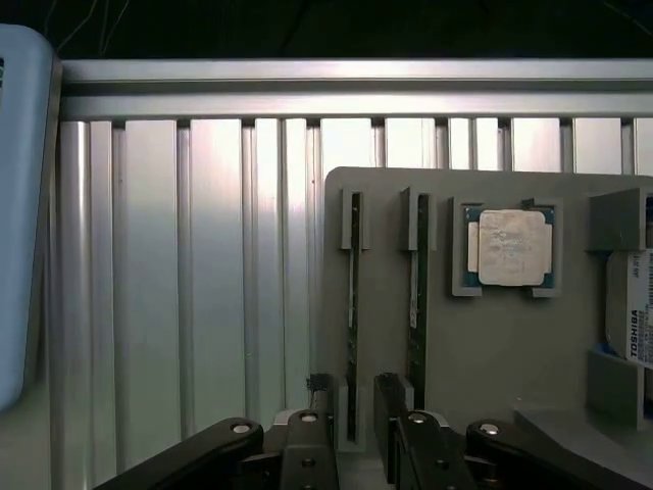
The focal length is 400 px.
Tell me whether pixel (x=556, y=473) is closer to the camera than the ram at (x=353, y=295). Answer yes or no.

Yes.

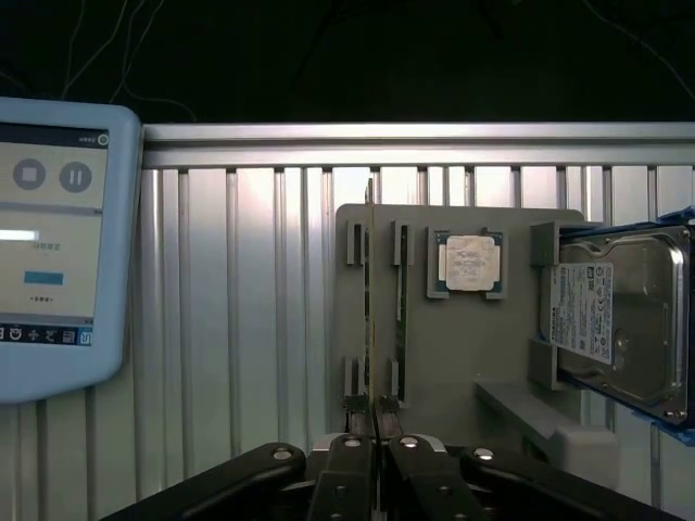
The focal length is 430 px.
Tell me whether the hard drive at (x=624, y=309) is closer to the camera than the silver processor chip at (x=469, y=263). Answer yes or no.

Yes.

